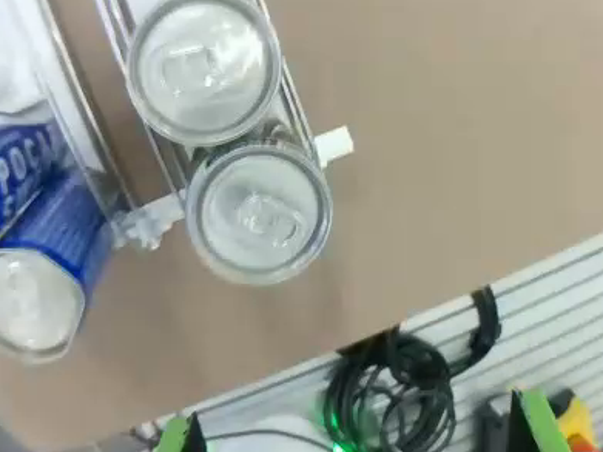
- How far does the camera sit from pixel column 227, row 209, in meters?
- 0.208 m
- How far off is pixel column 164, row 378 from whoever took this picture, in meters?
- 0.390 m
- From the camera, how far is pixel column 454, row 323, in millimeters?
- 579 mm
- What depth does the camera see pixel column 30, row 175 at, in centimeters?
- 24.5 cm
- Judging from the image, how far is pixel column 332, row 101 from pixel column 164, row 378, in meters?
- 0.228 m
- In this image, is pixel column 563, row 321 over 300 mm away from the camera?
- yes
